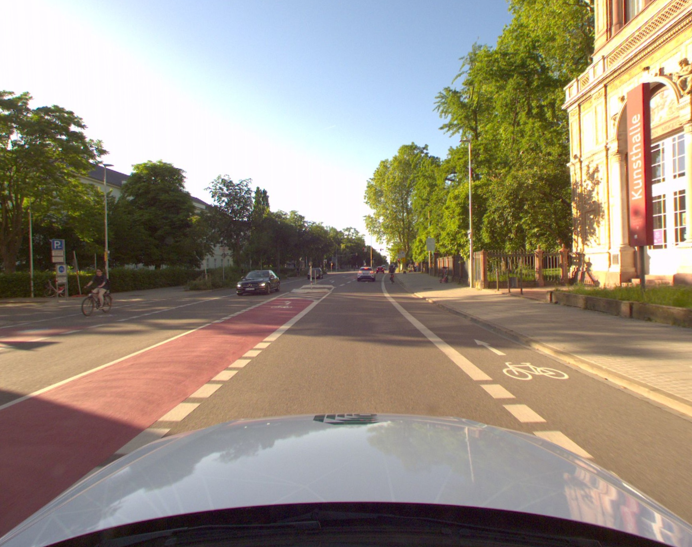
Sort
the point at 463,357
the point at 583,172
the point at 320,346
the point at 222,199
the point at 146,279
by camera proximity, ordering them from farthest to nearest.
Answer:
the point at 222,199 > the point at 146,279 > the point at 583,172 > the point at 320,346 > the point at 463,357

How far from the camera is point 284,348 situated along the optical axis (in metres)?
7.25

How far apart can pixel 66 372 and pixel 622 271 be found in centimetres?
1907

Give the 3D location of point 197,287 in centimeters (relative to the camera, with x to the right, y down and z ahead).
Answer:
(-1105, 104, 2869)

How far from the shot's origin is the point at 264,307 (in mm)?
14208

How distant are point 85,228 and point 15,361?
24.0 meters

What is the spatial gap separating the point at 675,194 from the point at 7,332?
22353 mm

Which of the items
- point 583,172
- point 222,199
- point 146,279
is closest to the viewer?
point 583,172

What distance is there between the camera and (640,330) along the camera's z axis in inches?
298

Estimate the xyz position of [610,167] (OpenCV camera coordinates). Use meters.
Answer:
(12.06, -4.77, 17.85)

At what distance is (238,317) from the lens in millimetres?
11590

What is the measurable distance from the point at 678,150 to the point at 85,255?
37824 mm

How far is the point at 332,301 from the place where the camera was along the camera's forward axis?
16438mm

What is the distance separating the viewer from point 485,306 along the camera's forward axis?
12.9 m

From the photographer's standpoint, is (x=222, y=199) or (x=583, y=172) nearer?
(x=583, y=172)

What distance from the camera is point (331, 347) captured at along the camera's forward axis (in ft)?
23.7

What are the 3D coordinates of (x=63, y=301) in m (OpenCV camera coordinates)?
(-16.30, 1.60, 22.20)

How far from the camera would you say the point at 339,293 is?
2190 centimetres

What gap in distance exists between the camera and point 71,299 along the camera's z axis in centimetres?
2298

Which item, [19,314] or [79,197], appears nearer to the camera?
[19,314]

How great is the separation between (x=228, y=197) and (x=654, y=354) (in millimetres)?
35650

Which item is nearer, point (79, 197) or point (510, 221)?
point (510, 221)

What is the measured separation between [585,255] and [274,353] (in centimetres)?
1893
